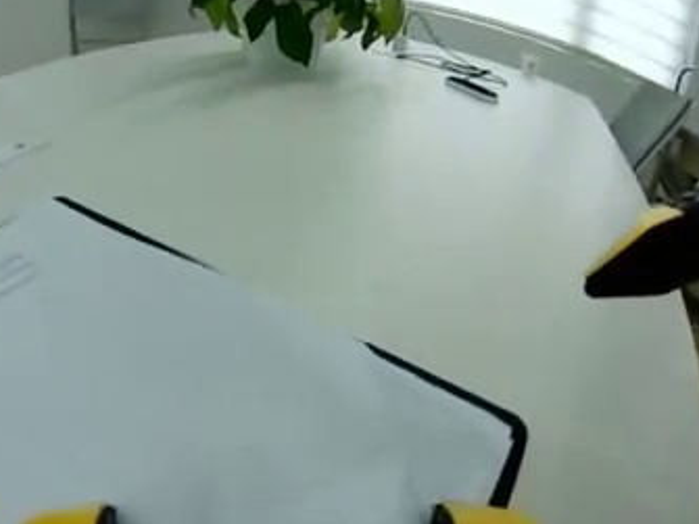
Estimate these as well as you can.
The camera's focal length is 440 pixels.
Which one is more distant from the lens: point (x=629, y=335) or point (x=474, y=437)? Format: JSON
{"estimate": "point (x=629, y=335)"}
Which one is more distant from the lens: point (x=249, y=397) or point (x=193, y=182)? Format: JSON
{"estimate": "point (x=193, y=182)"}
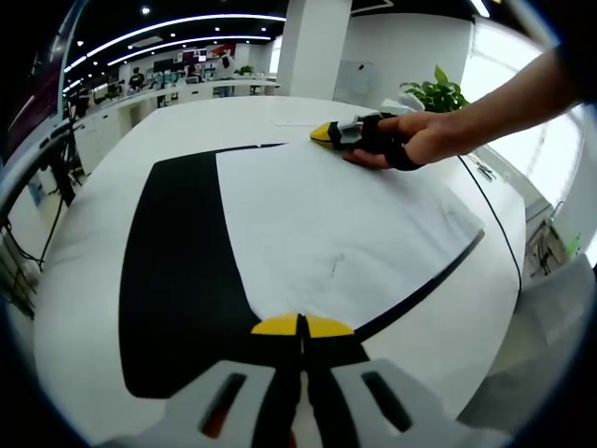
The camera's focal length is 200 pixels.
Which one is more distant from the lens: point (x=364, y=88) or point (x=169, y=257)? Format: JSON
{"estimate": "point (x=364, y=88)"}
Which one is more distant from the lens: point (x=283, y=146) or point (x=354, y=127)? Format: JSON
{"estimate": "point (x=283, y=146)"}
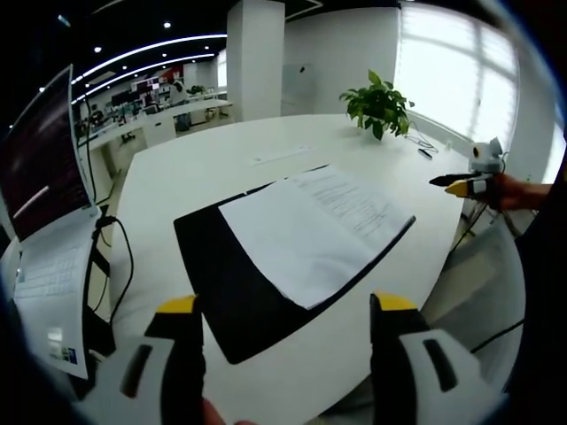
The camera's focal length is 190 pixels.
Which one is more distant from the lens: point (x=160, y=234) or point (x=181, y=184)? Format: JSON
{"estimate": "point (x=181, y=184)"}
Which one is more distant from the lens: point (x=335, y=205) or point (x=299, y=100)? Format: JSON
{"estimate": "point (x=299, y=100)"}
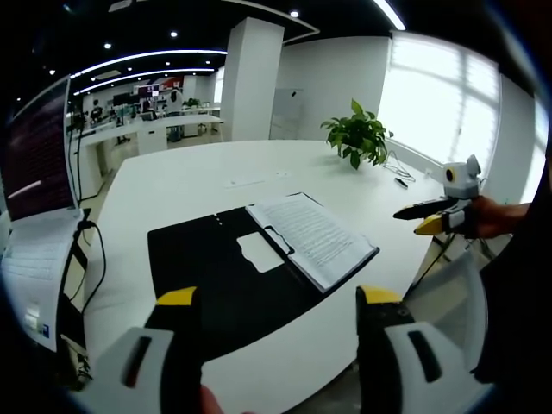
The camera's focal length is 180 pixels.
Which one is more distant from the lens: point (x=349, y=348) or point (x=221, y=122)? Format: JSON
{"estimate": "point (x=221, y=122)"}
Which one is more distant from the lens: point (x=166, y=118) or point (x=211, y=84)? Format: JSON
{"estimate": "point (x=211, y=84)"}
